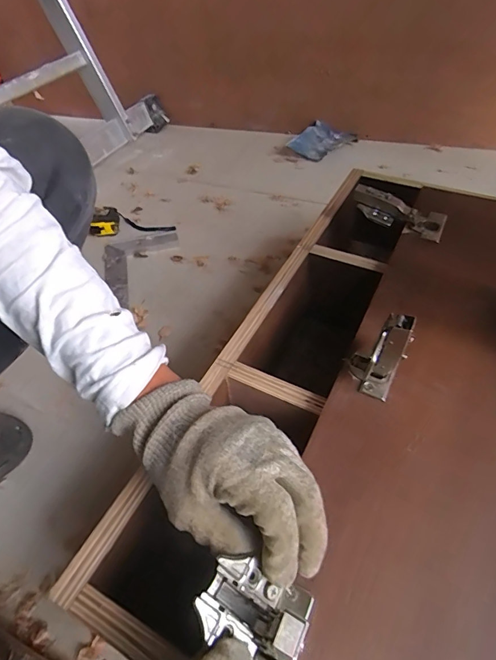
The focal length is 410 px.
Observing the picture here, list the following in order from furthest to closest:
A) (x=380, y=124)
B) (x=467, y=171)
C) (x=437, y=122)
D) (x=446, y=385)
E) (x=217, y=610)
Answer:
1. (x=380, y=124)
2. (x=437, y=122)
3. (x=467, y=171)
4. (x=446, y=385)
5. (x=217, y=610)

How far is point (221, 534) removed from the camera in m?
0.251

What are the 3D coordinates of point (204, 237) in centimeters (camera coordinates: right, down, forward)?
(-8.4, -18.1, 78.4)

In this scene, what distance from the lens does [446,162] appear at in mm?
880

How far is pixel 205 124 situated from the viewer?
115.4 cm

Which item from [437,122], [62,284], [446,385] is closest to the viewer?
[62,284]

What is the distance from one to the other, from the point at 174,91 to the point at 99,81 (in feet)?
0.754

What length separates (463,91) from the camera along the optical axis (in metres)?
0.973

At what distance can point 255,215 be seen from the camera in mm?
829

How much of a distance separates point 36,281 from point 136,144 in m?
0.917

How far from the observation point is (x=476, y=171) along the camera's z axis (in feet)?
2.830

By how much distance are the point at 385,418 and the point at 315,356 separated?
28.8 cm

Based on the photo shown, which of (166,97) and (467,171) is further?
(166,97)

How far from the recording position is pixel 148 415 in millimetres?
282

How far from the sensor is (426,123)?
114.1cm

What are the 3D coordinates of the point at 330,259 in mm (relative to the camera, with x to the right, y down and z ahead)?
(105, -90, 509)

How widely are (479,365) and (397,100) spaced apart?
43.77 inches

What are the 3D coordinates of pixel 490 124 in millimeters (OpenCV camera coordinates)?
(619, -526, 1004)

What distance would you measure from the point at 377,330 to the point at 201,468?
22.1cm

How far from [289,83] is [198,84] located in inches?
10.08

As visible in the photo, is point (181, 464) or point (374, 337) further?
point (374, 337)

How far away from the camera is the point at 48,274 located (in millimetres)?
280

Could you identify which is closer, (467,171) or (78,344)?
(78,344)
